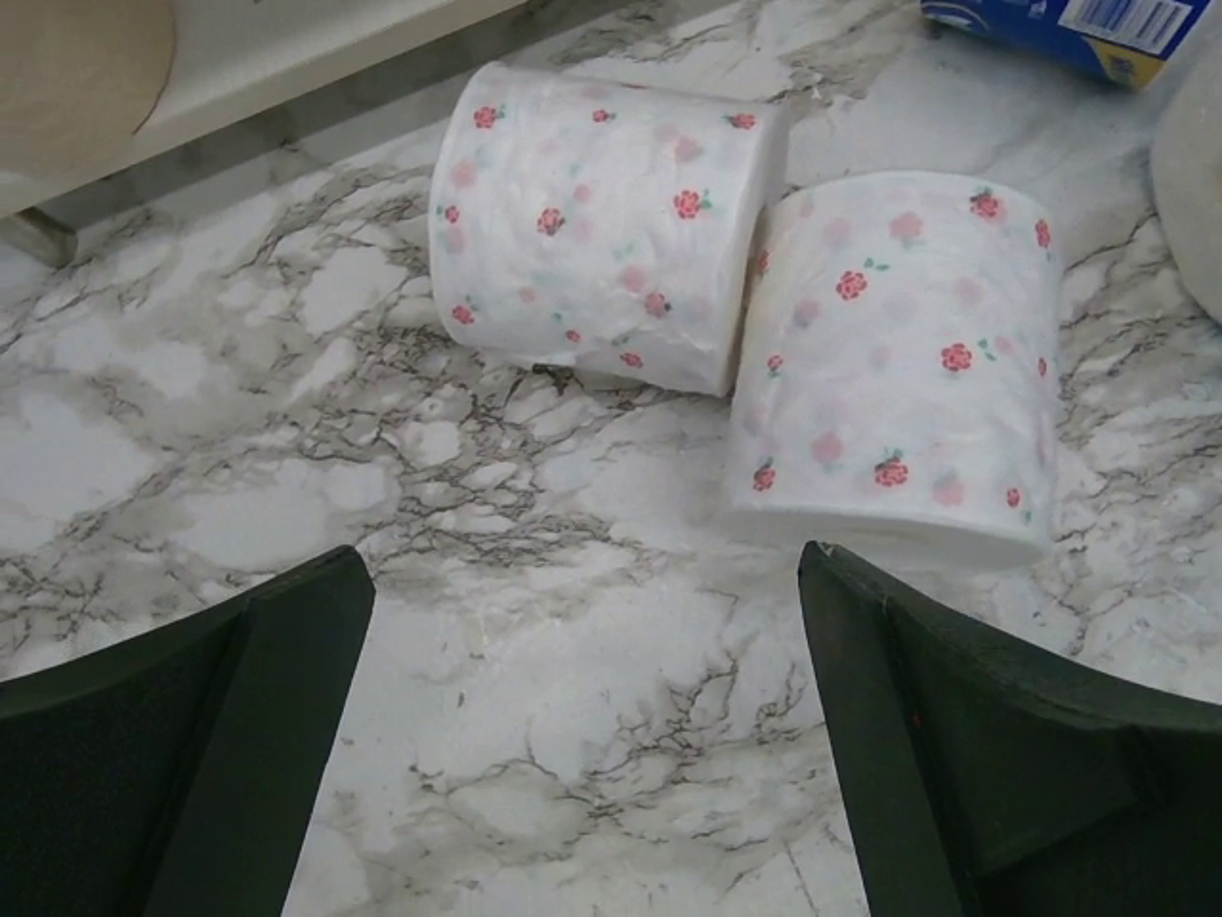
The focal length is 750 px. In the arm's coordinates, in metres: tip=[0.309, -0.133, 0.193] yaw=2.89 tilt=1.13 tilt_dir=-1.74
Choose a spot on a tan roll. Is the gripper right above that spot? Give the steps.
Tan roll: at (83, 62)
Where the gripper would land: (666, 612)
Gap right in the image ≈ -0.225 m
Gap up in the image ≈ 0.218 m
Image right, in the arm's axes = (cos(yaw), sin(yaw)) = (cos(2.89), sin(2.89)) = (-0.969, 0.249)
Image up, in the arm's axes = (-sin(yaw), cos(yaw)) = (-0.249, -0.969)
Move = gap right * image right + gap up * image up = -0.225 * (-0.969, 0.249) + 0.218 * (-0.249, -0.969) = (0.164, -0.267) m
Goal = tip + move = (0.309, -0.133) + (0.164, -0.267) = (0.473, -0.400) m
Distance to move = sqrt(0.164^2 + (-0.267)^2) = 0.313 m
Lined up (within 0.02 m)? 0.313 >= 0.02, so no
